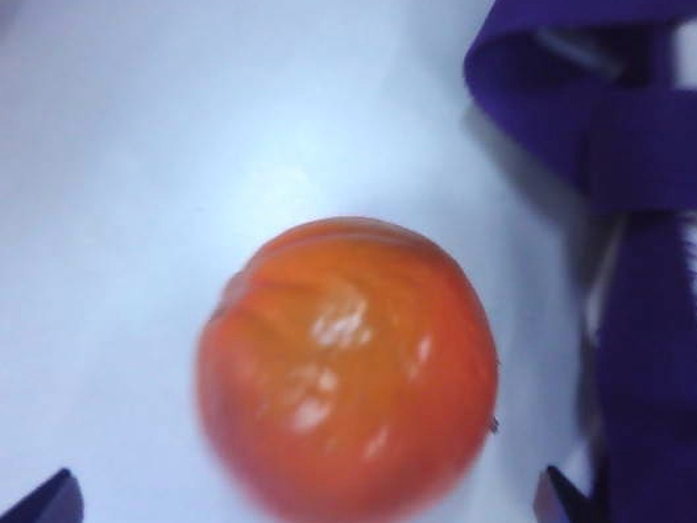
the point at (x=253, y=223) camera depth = 8.5 in
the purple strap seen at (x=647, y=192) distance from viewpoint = 6.5 in
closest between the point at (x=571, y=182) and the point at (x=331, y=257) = the point at (x=331, y=257)
